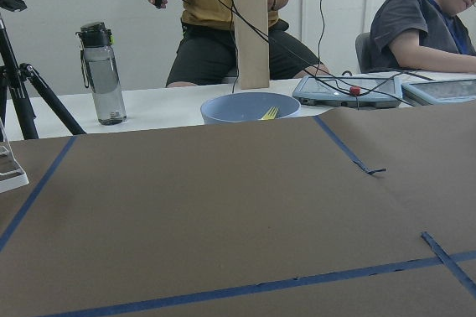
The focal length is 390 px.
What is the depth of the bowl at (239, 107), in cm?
78.4
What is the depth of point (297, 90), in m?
1.10
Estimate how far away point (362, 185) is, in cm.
46.2
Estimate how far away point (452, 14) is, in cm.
157.0
